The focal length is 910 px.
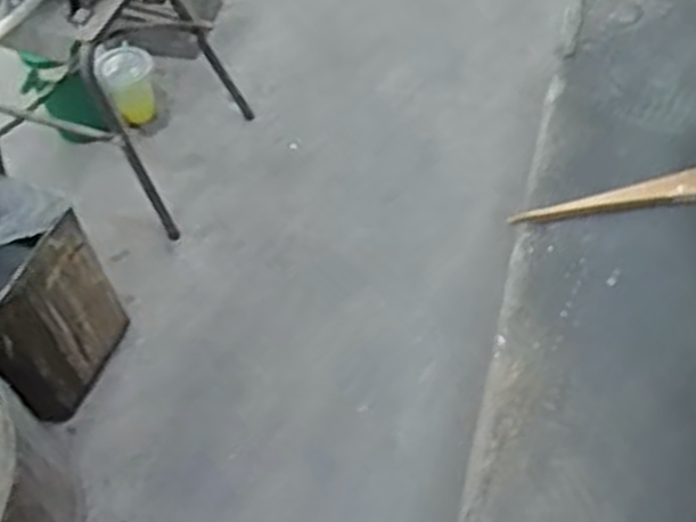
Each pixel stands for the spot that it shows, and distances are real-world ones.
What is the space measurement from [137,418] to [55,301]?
266 millimetres

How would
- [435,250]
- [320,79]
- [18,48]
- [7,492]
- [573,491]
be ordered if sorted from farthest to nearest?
[320,79], [435,250], [18,48], [7,492], [573,491]

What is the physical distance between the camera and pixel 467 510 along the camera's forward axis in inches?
42.49

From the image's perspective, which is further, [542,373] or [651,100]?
[651,100]

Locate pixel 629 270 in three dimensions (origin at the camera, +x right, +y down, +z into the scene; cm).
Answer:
(38.8, 1.3, 121.5)

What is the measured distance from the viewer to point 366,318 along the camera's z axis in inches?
66.86

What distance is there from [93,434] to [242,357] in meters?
0.281

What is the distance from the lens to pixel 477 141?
1881 mm

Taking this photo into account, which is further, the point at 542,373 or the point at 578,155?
the point at 578,155

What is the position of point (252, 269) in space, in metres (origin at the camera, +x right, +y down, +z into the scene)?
(-0.179, 0.016, 1.766)

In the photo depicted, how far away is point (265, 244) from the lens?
1791 mm

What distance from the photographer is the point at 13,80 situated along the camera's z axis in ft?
5.509

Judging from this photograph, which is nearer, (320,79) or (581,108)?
(581,108)

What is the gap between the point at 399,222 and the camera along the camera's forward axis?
1803 millimetres

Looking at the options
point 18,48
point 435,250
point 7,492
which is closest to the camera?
point 7,492

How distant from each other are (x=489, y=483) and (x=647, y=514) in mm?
191

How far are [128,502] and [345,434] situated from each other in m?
0.368

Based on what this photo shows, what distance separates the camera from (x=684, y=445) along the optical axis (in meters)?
1.041

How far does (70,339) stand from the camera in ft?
4.916

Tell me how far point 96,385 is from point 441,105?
2.964 feet

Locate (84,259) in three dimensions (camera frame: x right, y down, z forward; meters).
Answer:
(-0.419, -0.003, 1.517)

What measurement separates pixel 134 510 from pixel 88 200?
2.558 feet

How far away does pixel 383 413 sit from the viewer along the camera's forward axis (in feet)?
5.122
